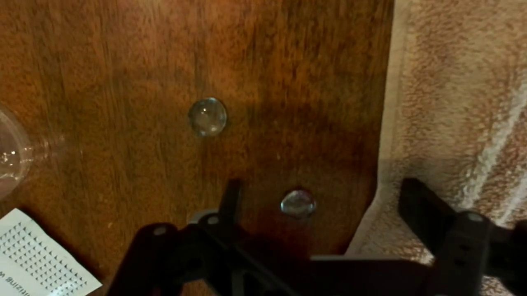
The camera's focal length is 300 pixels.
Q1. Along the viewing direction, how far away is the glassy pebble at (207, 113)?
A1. about 15.1 centimeters

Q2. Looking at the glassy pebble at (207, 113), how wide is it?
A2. about 1.9 centimeters

